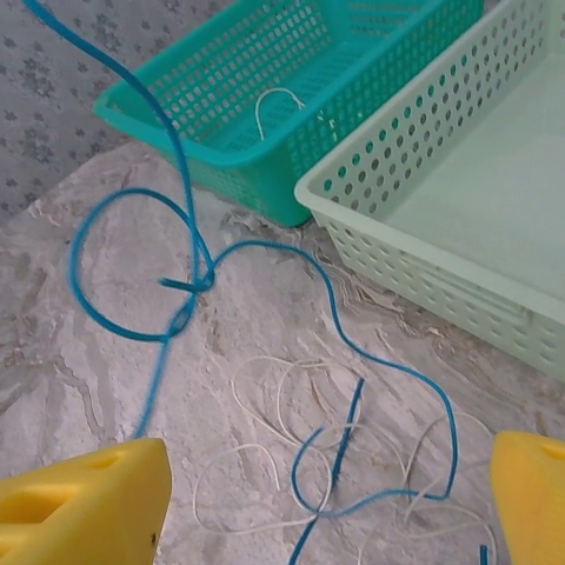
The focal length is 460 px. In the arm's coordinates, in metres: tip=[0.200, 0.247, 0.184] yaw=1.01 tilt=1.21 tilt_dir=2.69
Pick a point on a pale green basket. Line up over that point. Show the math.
Pale green basket: pixel (517, 193)
Where the gripper would land: below the image
Offset right in the image ≈ 0.107 m
Offset up in the image ≈ 0.245 m
Image right, in the arm's axes = (cos(yaw), sin(yaw)) = (cos(1.01), sin(1.01)) = (0.532, 0.847)
Image up, in the arm's axes = (-sin(yaw), cos(yaw)) = (-0.847, 0.532)
Move = offset right × image right + offset up × image up = 0.107 × (0.532, 0.847) + 0.245 × (-0.847, 0.532) = (-0.151, 0.221) m
Goal = tip + move = (0.200, 0.247) + (-0.151, 0.221) = (0.049, 0.468) m
Distance to move = √((-0.151)² + 0.221²) = 0.268 m
Lined up before moving (within 0.02 m)? 0.268 ≥ 0.02, so no
